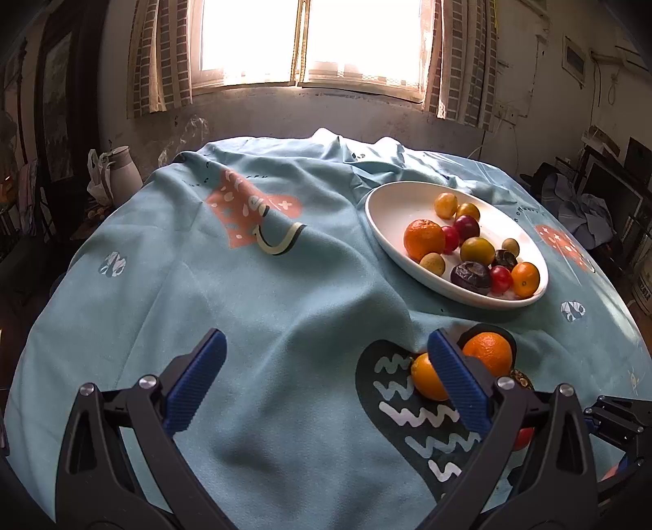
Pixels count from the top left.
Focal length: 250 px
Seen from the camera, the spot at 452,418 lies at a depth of 137 mm.
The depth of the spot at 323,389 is 153 mm.
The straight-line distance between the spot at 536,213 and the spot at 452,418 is 493 mm.
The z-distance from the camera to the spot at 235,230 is 270 mm.
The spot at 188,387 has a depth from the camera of 72 mm.
